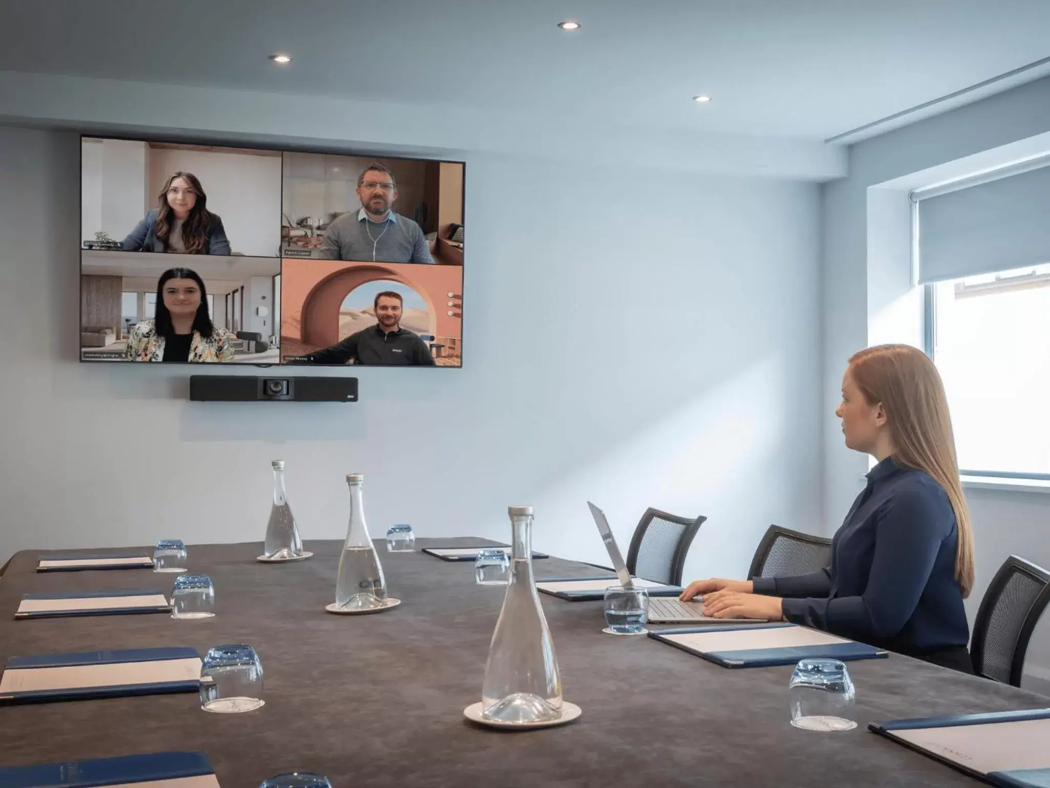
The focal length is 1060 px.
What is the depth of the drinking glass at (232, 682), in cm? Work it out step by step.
Edges: (232, 644), (232, 713)
Physical size ≈ 10.0 cm
Size in the image = 713 - 644 = 69 px
Depth = focal length · physical size / size in the image = 1060 · 10.0 / 69 = 153.6 cm
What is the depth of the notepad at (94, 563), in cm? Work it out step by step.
Edges: (36, 566), (153, 561)
Physical size ≈ 33.5 cm
Size in the image = √((153 - 36)² + (566 - 561)²) = 117 px
Depth = focal length · physical size / size in the image = 1060 · 33.5 / 117 = 303.5 cm
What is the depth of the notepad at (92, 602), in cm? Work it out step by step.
Edges: (17, 607), (169, 600)
Physical size ≈ 33.3 cm
Size in the image = √((169 - 17)² + (607 - 600)²) = 152 px
Depth = focal length · physical size / size in the image = 1060 · 33.3 / 152 = 232.2 cm
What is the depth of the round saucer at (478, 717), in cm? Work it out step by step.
Edges: (464, 716), (581, 716)
Physical size ≈ 15.7 cm
Size in the image = 581 - 464 = 117 px
Depth = focal length · physical size / size in the image = 1060 · 15.7 / 117 = 142.2 cm
